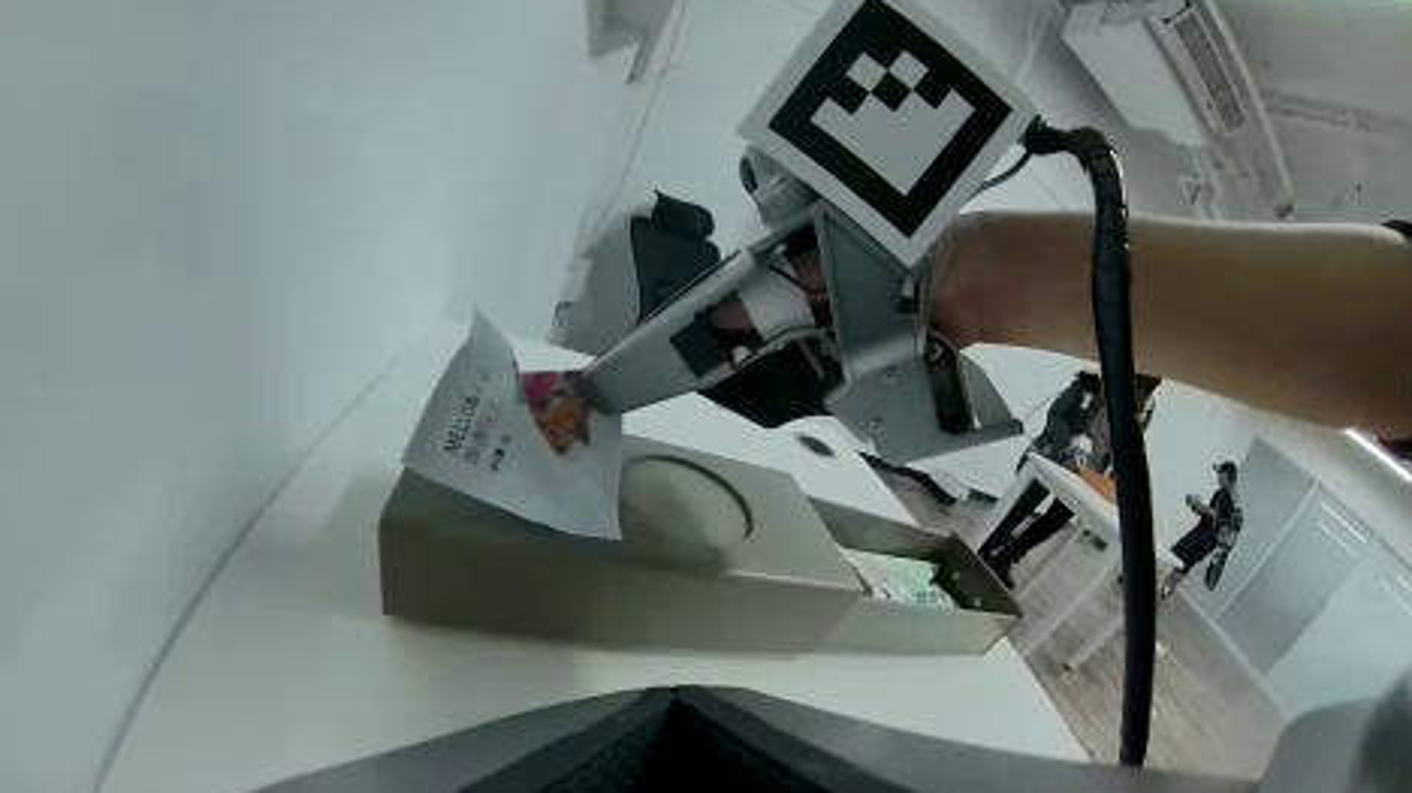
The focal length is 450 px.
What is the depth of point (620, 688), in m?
0.22
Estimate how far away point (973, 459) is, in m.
3.17
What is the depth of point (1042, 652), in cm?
181.6
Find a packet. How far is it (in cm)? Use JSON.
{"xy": [511, 435], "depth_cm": 17.9}
